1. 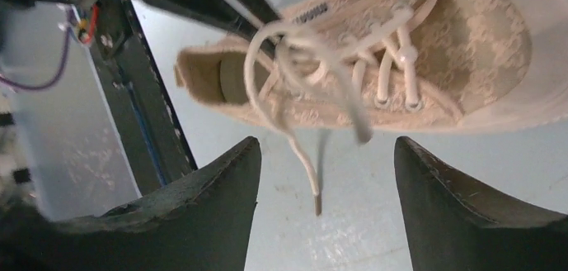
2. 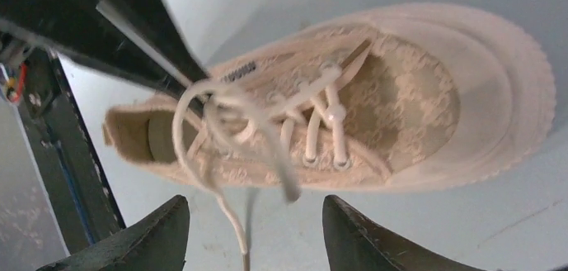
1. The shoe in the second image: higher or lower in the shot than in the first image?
lower
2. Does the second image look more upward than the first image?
yes
